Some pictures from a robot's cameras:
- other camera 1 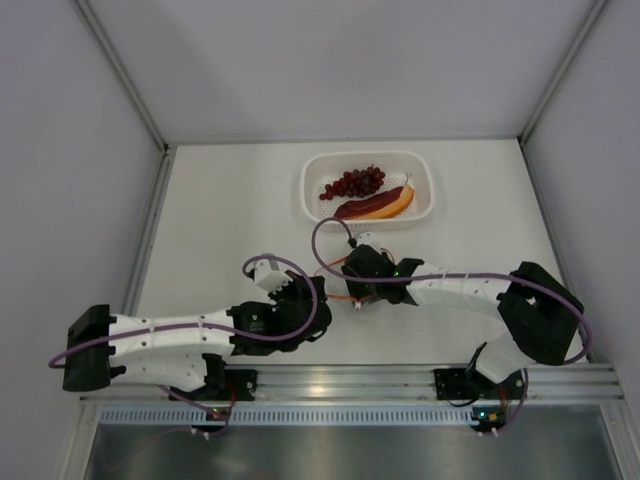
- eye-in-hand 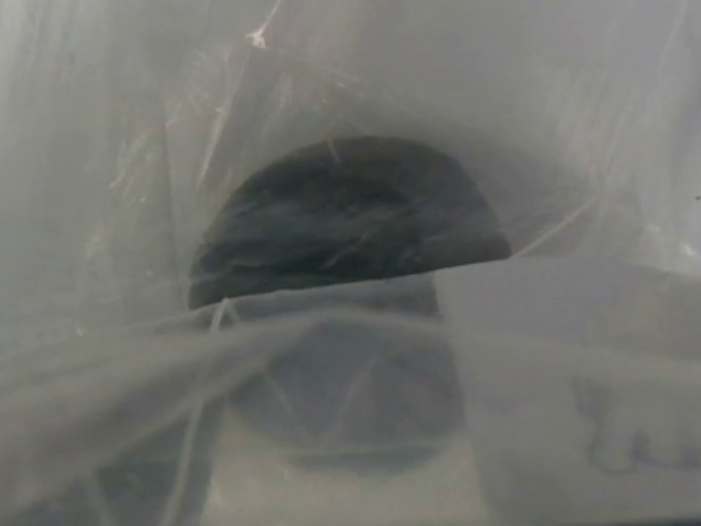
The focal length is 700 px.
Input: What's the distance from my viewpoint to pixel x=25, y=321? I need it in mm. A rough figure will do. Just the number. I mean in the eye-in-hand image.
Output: 175
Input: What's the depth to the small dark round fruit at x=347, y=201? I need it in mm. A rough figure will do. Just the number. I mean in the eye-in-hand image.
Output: 162
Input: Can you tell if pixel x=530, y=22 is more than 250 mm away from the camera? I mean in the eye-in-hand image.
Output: No.
